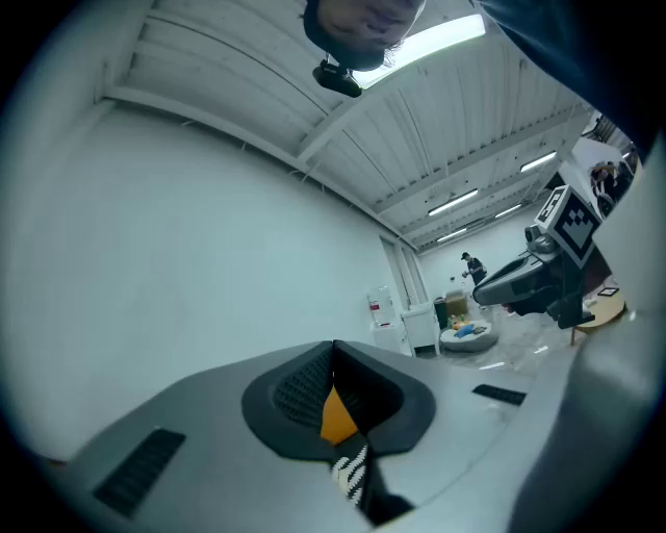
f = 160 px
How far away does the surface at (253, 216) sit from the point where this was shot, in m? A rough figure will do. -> 1.08 m
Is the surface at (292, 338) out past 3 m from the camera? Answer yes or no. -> No
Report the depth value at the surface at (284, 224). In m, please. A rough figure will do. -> 1.27 m
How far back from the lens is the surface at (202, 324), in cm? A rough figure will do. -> 68 cm
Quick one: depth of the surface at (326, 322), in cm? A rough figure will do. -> 127 cm
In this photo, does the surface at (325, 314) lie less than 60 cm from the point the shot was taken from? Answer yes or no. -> No
